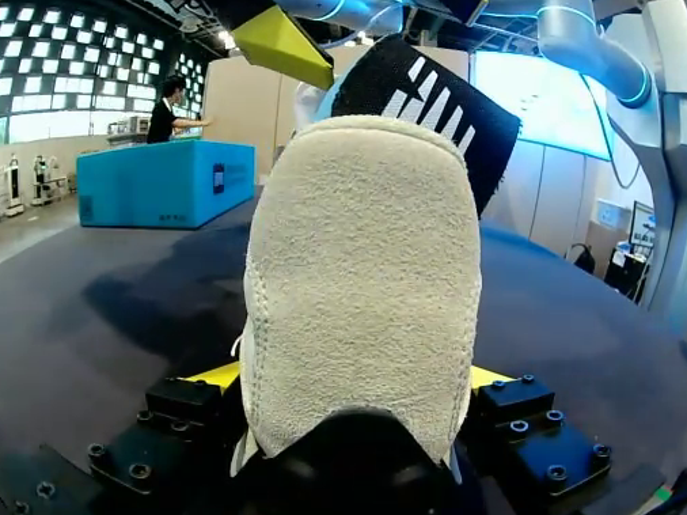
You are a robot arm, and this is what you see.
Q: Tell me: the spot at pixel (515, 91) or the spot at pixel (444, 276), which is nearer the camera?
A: the spot at pixel (444, 276)
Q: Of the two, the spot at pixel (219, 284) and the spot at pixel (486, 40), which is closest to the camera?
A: the spot at pixel (219, 284)
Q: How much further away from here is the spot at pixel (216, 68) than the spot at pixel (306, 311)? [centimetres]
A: 208.3 cm
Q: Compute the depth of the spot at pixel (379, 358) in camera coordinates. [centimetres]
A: 7.0 cm
